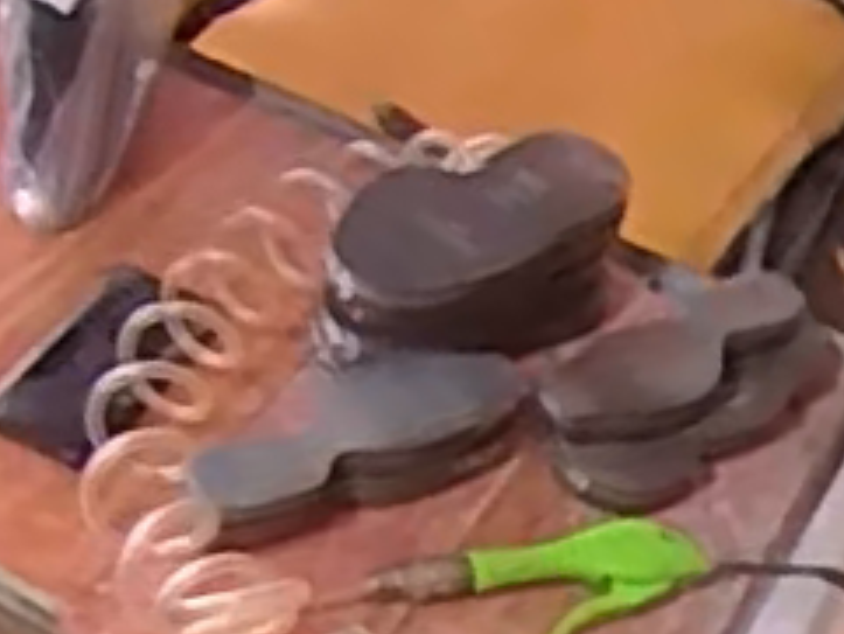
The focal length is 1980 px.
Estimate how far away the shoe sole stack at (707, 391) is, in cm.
118.1
